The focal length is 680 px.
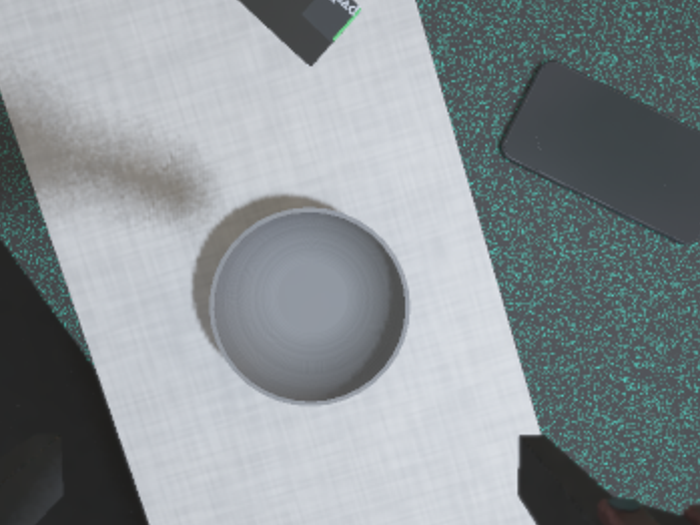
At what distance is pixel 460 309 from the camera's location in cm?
49.3

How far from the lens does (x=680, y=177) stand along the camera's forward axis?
482 millimetres

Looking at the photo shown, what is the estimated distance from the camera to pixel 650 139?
0.479 meters

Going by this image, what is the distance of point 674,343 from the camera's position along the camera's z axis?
19.70 inches

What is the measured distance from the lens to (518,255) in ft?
1.616

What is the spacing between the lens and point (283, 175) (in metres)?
0.482

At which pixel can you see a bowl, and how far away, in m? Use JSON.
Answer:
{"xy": [309, 307], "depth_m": 0.487}

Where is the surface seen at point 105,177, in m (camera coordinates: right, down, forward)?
(-0.174, -0.060, 0.480)

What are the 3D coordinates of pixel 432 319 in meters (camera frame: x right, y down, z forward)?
(0.059, 0.041, 0.494)

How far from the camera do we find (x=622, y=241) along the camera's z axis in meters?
0.493

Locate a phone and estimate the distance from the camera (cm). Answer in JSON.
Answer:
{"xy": [618, 153], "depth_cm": 47.9}

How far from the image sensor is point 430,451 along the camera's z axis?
1.648 feet
